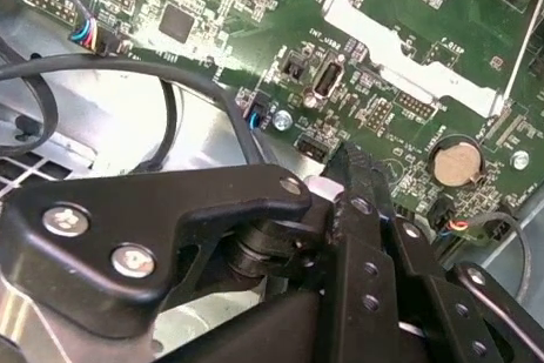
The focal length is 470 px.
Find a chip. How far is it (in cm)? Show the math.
Location: (176, 24)
Edges: (162, 16), (190, 30)
Size in pixels = √((190 − 162)² + (30 − 16)²) = 31 px
Physical size ≈ 1.1 cm
Distance from the camera = focal length × physical size / size in pixels = 470 × 1.1 / 31 = 16.7 cm
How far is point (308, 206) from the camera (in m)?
0.114
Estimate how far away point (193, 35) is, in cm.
17.4
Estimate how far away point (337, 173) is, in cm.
15.3
